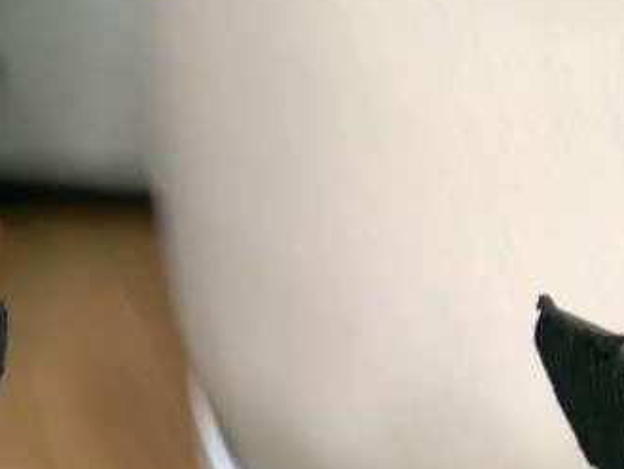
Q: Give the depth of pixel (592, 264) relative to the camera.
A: 33.4 cm
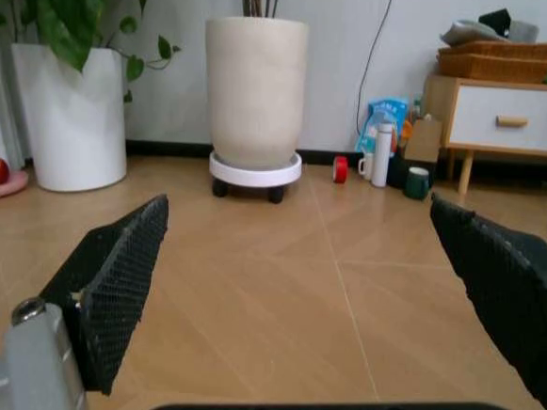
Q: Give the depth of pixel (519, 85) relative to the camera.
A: 125.3 cm
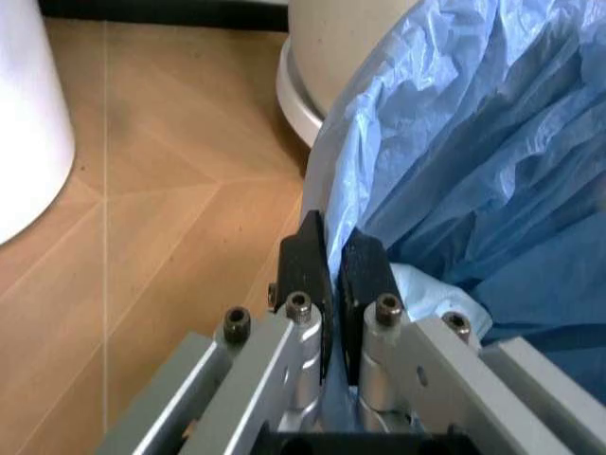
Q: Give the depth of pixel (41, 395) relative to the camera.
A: 37.3 cm
